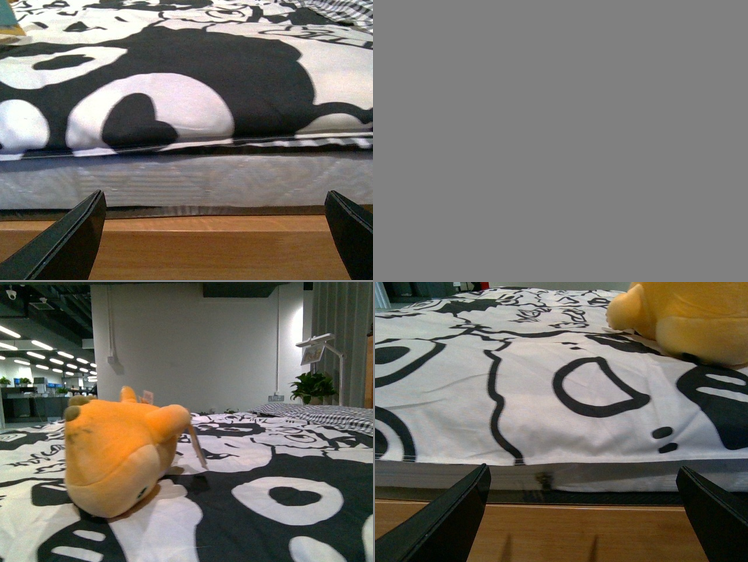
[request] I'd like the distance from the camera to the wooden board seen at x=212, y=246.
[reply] About 23cm
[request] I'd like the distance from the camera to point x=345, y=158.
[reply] About 21cm
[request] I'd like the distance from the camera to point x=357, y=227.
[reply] About 8cm
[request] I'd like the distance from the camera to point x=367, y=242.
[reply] About 8cm
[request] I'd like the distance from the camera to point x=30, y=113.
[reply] About 20cm
